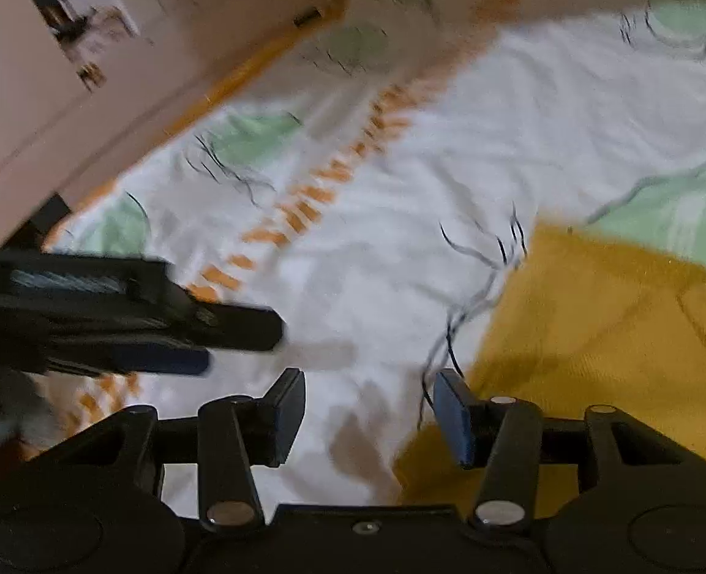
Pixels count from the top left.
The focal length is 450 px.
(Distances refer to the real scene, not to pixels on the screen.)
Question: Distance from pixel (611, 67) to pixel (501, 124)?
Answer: About 6.3 inches.

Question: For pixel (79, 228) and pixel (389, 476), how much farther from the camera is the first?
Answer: About 13.7 inches.

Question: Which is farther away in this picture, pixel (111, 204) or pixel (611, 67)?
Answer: Pixel (111, 204).

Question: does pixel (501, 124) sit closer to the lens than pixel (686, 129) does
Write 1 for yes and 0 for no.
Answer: 0

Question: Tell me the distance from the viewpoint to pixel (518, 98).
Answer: About 17.5 inches.

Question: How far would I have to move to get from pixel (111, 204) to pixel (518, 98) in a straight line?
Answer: About 21.3 inches.

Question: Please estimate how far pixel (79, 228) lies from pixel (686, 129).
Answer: About 28.2 inches.

